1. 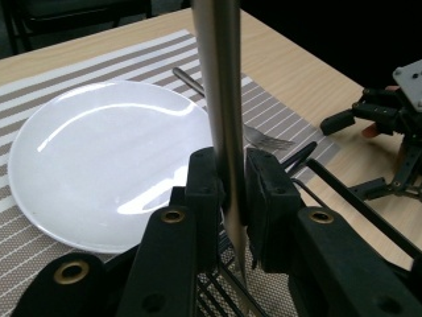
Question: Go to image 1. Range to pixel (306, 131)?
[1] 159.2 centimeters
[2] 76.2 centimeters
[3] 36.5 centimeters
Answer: 3

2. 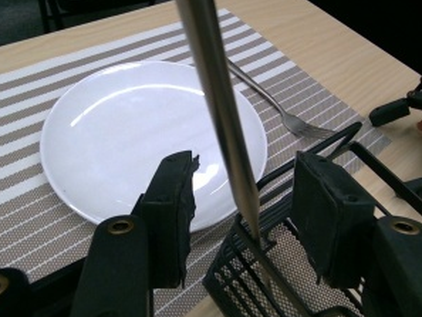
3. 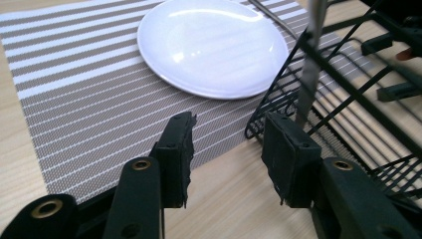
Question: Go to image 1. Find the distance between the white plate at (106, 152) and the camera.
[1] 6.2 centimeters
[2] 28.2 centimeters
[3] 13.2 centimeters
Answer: 2

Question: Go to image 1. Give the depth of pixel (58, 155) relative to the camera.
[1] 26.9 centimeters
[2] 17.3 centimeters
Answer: 1

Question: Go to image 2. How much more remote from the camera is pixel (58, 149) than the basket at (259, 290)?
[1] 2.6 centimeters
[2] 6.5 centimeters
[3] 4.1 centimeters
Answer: 3

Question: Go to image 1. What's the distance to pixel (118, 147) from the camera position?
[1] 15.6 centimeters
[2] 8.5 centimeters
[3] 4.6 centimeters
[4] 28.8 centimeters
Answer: 4

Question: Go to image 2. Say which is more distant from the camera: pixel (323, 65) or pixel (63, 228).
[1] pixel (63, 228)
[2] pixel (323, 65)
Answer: 2

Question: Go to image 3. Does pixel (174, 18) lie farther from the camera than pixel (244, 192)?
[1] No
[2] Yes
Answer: 2

